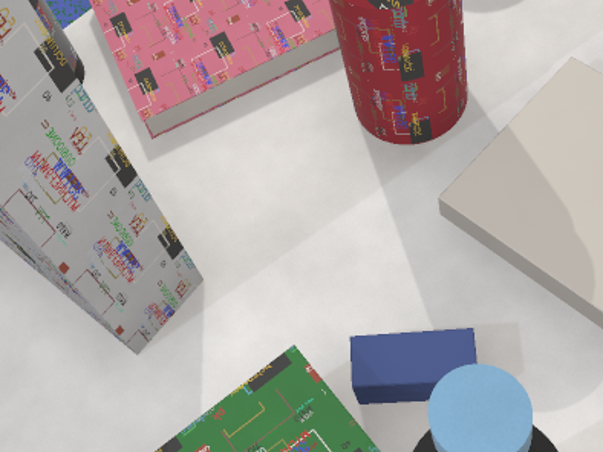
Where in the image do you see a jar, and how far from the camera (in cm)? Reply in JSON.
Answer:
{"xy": [398, 9], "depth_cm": 49.9}

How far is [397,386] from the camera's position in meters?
0.522

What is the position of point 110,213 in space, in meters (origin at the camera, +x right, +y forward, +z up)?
(-0.093, 0.489, 0.006)

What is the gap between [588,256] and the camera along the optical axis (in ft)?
1.774

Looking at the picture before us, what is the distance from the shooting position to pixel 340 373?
55.8 cm

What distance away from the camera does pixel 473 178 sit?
22.59 inches

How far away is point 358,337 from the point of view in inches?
21.00

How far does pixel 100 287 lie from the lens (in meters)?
0.515

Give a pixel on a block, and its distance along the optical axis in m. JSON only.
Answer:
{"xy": [407, 363], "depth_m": 0.522}

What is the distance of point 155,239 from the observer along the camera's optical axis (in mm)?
533

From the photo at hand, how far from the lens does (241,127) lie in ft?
2.117

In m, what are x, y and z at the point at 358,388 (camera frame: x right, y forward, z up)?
(0.029, 0.524, -0.083)
